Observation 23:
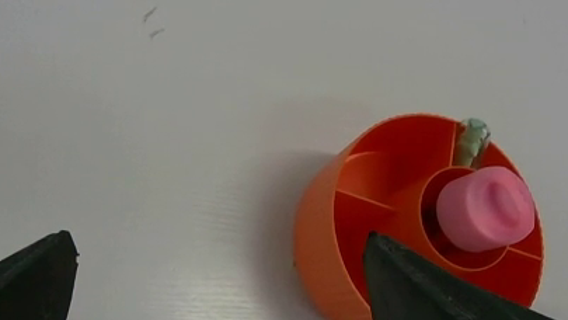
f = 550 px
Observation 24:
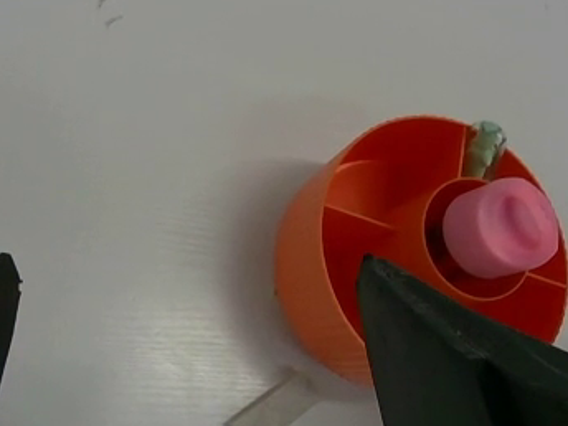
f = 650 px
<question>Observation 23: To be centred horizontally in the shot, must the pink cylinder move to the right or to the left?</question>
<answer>left</answer>
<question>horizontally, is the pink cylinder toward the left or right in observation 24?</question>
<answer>right</answer>
